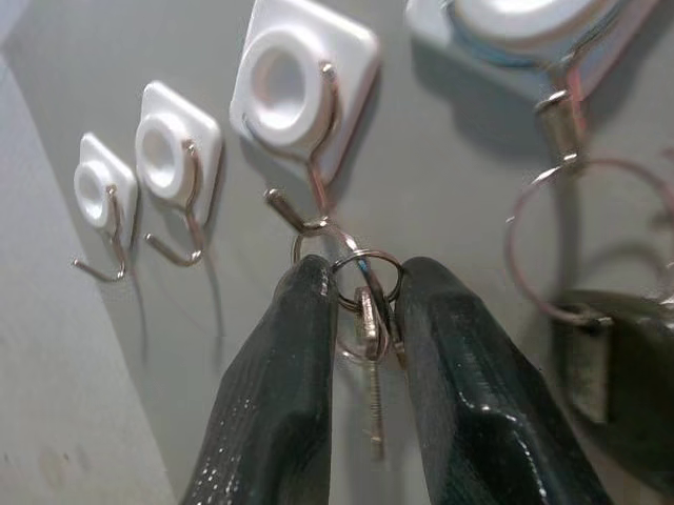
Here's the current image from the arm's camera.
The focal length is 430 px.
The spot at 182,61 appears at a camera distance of 13.3cm.
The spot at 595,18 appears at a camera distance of 6.7cm.
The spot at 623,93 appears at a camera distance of 6.8cm.
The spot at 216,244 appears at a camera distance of 15.0cm.
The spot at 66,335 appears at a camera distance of 28.9cm.
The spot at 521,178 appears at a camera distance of 8.2cm.
